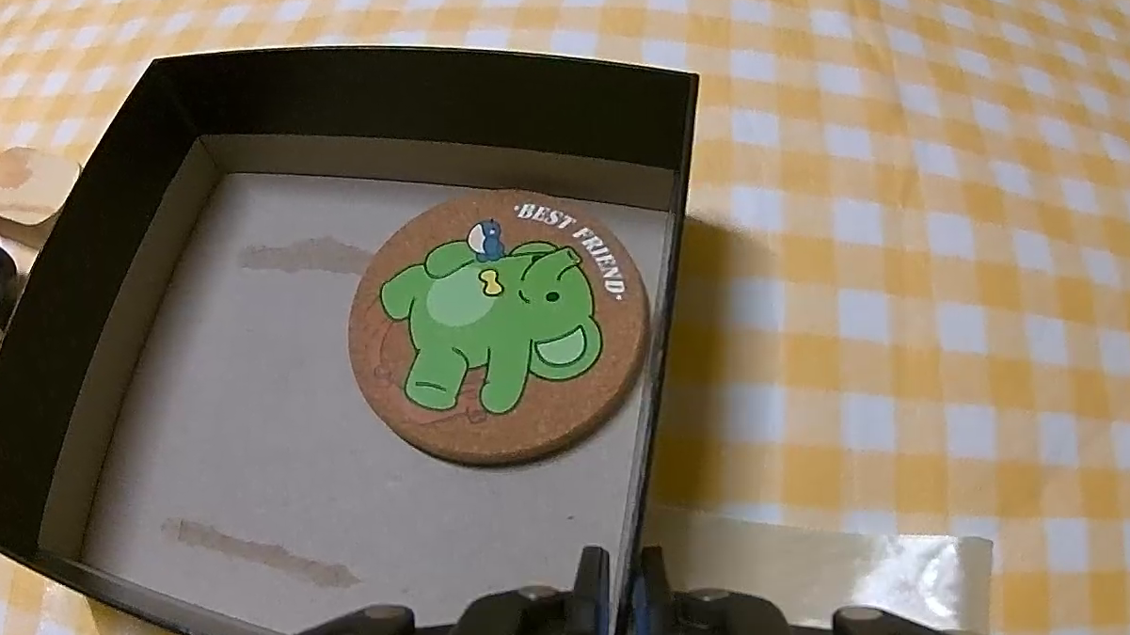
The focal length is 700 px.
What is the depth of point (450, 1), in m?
0.294
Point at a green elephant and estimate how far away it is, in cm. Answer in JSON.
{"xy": [519, 315], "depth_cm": 22.3}
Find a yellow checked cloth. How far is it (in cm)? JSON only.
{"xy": [979, 285], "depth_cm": 24.4}
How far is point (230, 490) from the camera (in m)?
0.203
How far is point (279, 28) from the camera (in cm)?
29.1
